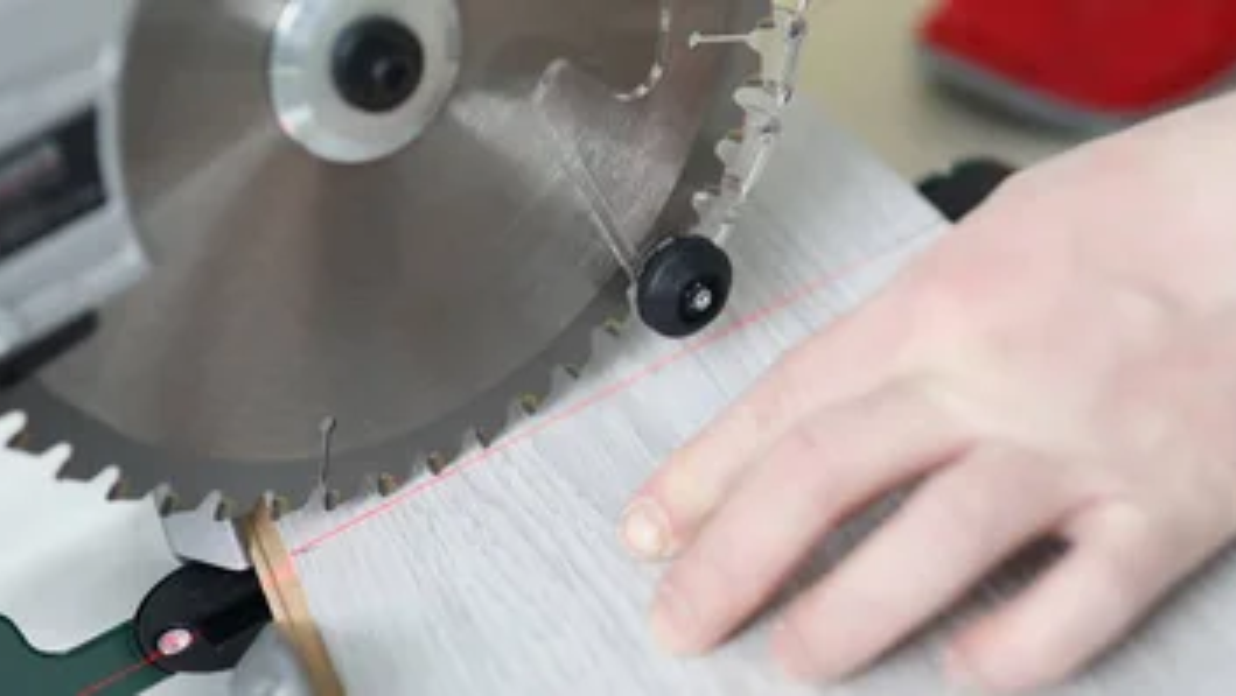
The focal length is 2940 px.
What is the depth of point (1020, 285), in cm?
80.9
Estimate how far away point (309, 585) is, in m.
0.846
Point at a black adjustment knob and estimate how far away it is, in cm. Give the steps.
Position in the image: (201, 617)
Endpoints: (134, 638), (267, 599)
Apparent span = sqrt((267 - 134)**2 + (638 - 599)**2) = 139 px
Physical span ~ 4.1 cm
Distance = focal length * physical span / apparent span = 2940 * 4.1 / 139 = 86.7 cm
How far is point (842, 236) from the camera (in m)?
0.951
